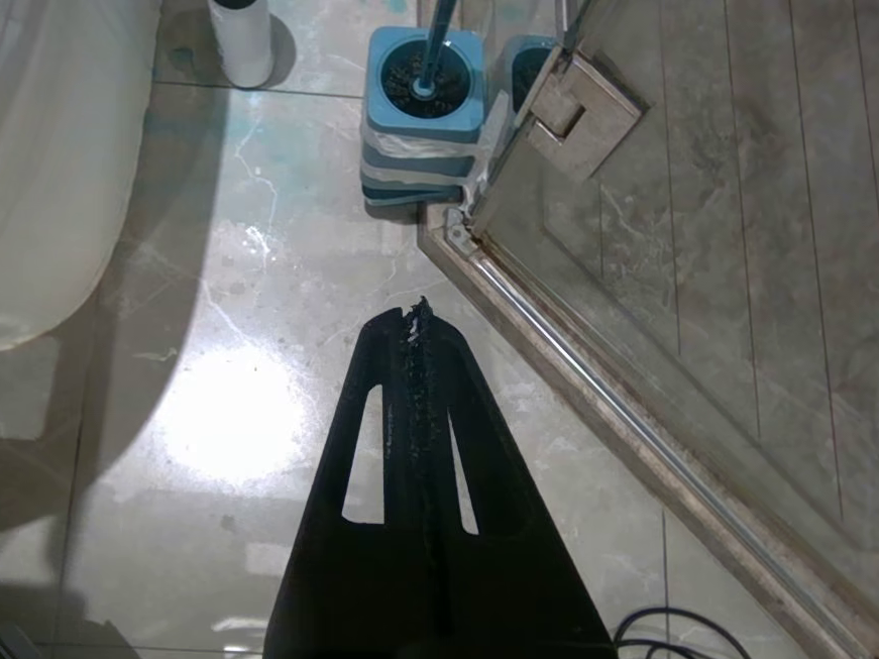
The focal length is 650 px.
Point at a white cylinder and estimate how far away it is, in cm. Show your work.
Position in the image: (242, 39)
Opposite edges: (217, 45), (272, 40)
Apparent size = sqrt((272 - 217)^2 + (45 - 40)^2) = 55 px
Real size: about 5.7 cm
Distance = focal length * real size / apparent size = 650 * 5.7 / 55 = 67.4 cm
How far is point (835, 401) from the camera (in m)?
0.443
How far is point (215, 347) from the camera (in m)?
0.665
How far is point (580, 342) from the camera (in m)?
0.631
